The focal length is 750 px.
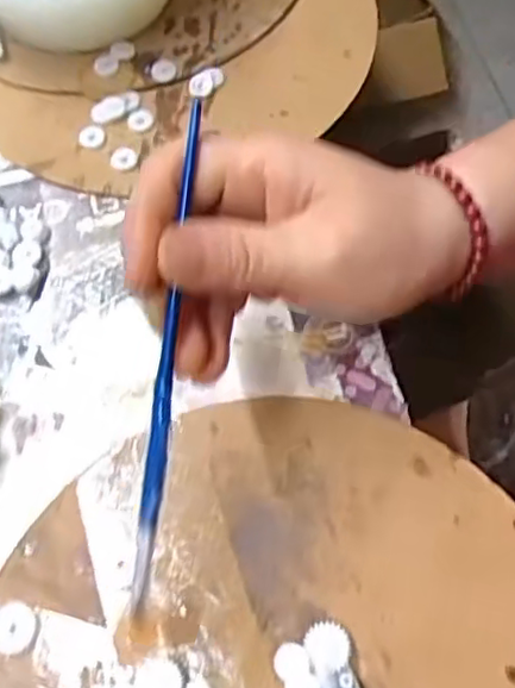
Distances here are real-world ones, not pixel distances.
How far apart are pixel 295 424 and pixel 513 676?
0.395 feet

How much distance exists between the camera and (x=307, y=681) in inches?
10.53

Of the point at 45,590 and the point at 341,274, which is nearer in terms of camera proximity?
the point at 341,274

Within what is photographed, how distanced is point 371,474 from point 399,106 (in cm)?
98.0

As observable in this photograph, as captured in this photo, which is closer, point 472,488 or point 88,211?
point 472,488

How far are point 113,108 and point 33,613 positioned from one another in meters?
0.241

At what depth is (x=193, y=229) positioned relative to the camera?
23.6cm

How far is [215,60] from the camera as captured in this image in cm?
39.6

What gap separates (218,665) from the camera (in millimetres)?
283

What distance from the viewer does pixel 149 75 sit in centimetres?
39.1

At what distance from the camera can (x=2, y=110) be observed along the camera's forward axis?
39.4 cm

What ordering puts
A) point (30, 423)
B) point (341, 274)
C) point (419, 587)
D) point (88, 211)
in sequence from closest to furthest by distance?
point (341, 274), point (419, 587), point (30, 423), point (88, 211)

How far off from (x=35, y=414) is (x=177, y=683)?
0.123 m

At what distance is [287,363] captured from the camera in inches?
12.98

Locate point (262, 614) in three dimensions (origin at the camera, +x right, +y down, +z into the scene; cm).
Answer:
(0.2, 10.1, 29.0)

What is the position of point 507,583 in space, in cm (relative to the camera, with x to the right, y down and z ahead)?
(9.3, 8.9, 28.4)

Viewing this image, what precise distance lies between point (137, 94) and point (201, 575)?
24.3 cm

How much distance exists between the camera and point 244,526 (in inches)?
11.86

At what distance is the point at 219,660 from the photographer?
0.931ft

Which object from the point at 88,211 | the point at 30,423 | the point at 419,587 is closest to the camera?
the point at 419,587

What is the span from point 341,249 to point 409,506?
0.116 m

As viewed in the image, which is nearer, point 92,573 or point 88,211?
point 92,573

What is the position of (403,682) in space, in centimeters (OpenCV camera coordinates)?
(5.2, 11.9, 27.3)
